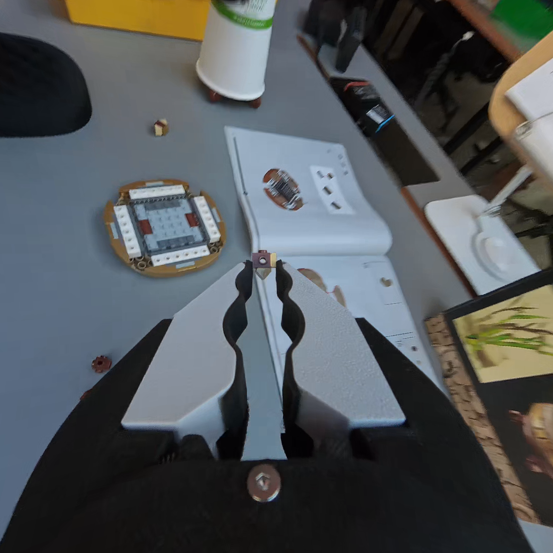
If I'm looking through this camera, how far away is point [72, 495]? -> Approximately 49 mm.
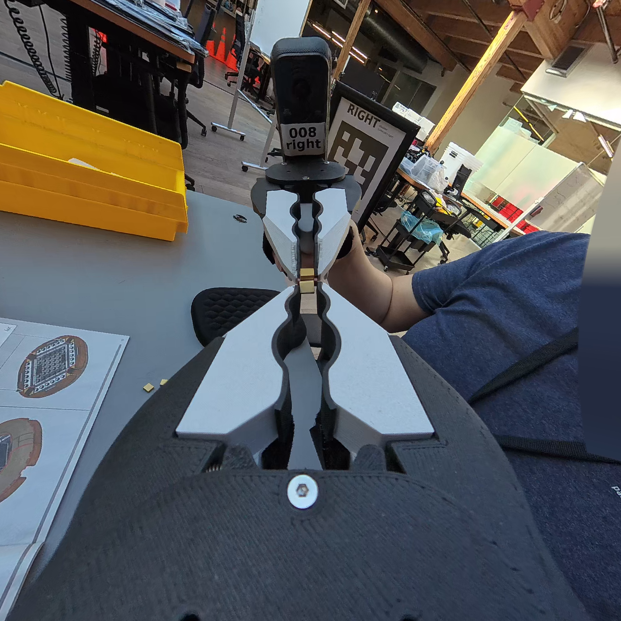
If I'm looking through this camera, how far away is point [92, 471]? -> Approximately 235 mm.
